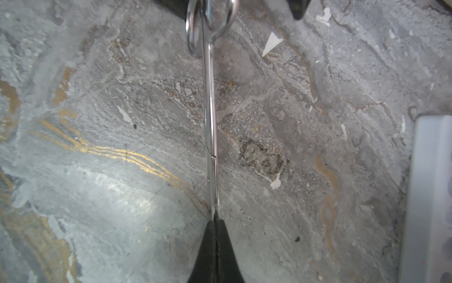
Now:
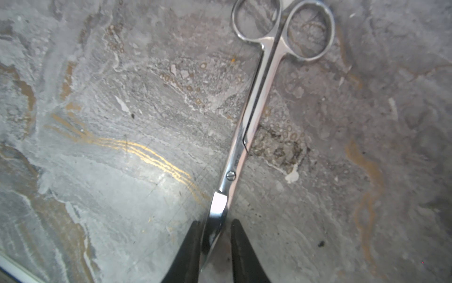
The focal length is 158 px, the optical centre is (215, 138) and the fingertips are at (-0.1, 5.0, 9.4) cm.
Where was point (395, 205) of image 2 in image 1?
[347, 204]
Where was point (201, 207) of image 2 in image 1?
[198, 213]
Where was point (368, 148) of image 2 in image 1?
[329, 160]
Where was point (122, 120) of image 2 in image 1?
[123, 130]
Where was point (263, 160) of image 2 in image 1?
[253, 170]
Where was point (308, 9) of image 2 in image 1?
[288, 52]
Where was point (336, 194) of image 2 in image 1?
[308, 197]
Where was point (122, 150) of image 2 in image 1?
[121, 159]
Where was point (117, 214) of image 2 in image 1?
[111, 225]
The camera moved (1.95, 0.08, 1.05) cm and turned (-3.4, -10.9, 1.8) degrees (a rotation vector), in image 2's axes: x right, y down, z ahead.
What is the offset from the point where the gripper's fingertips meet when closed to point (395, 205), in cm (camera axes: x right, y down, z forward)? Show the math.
In image 1: (347, 204)
Lens distortion: small, but non-square pixels can throw off triangulation
Depth by eye: about 9.0 cm
Right of the camera: about 10.4 cm
Down from the camera: about 3.5 cm
Offset = (right, down, depth) - fingertips = (10.4, 3.5, 9.0) - (-0.1, 5.0, 9.4) = (10.5, -1.5, -0.4) cm
Between the fingers? no
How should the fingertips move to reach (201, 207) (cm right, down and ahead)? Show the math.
In image 1: (198, 213)
Lens distortion: small
With the camera's turn undone = (198, 213) rotated by (3.4, 10.9, -1.8) degrees = (230, 202)
Shift in x = 230 - 201 = 29 px
Pixels from centre = 230 - 215 = 15 px
Depth = (focal length * move right - pixels from centre * move ahead) / shift = (158 * 1.95 - 15 * 1.05) / 29 = (308.1 - 15.75) / 29 = 292.35 / 29 = 10.1 cm
Right of the camera: about -0.9 cm
Down from the camera: about 4.1 cm
Offset = (right, down, depth) - fingertips = (-0.9, 4.1, 10.1) - (-0.1, 5.0, 9.4) = (-0.8, -0.9, 0.7) cm
Between the fingers? maybe
